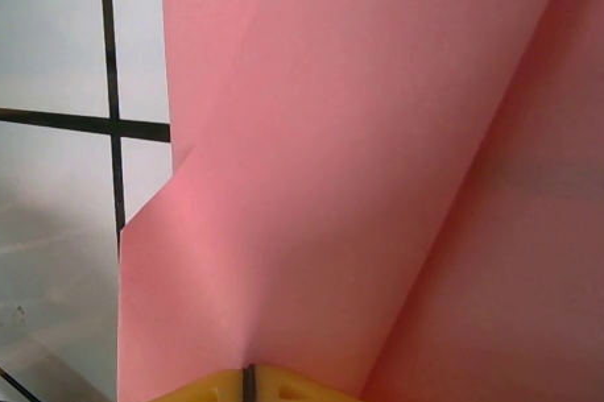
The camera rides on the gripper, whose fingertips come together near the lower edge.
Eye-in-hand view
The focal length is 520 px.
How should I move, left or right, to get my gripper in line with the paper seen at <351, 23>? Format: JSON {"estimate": "right"}
